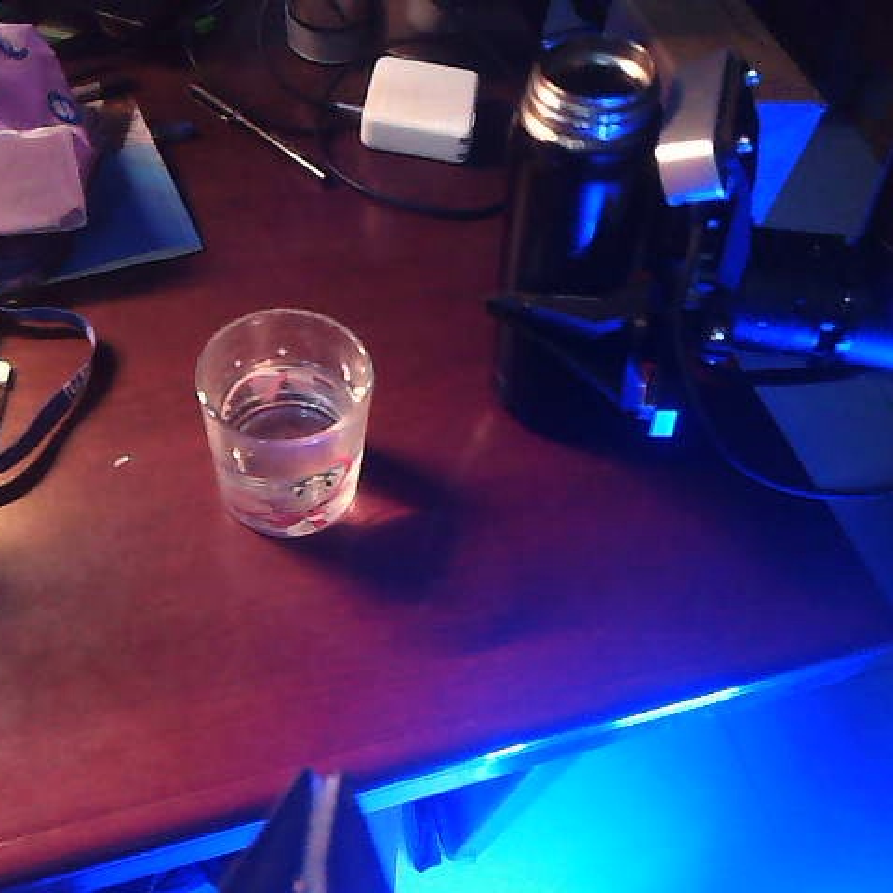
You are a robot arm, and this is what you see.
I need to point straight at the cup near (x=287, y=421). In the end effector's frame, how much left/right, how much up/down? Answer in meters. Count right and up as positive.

(-0.054, -0.117)

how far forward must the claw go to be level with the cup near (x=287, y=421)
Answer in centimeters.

31.9

